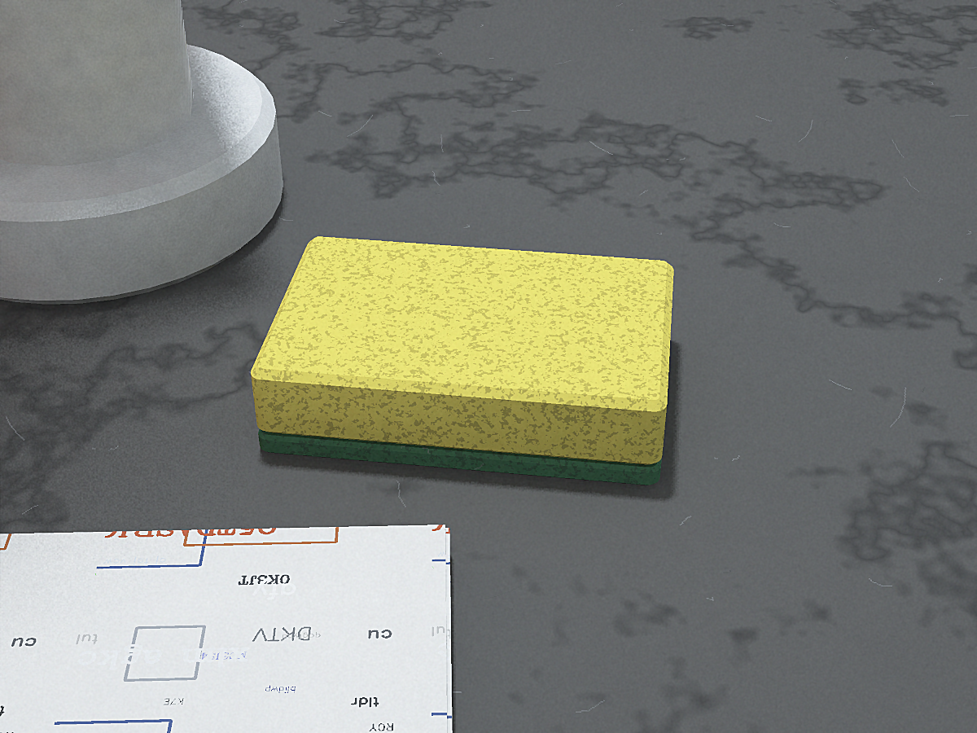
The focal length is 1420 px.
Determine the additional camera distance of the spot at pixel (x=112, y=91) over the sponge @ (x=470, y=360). 57 mm
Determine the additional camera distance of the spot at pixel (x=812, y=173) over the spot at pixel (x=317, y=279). 103 mm
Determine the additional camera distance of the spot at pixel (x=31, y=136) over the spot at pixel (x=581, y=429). 67 mm
